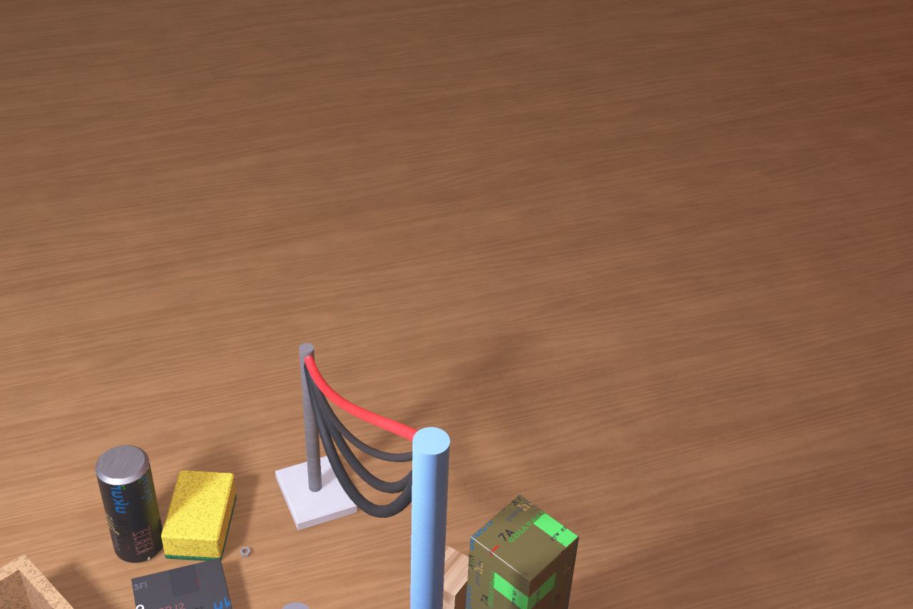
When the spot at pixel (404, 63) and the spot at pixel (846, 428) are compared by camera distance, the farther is the spot at pixel (404, 63).
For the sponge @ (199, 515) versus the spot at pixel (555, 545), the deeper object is the sponge @ (199, 515).
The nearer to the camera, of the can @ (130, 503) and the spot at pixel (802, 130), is the can @ (130, 503).
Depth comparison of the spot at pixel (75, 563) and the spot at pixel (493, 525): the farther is the spot at pixel (75, 563).
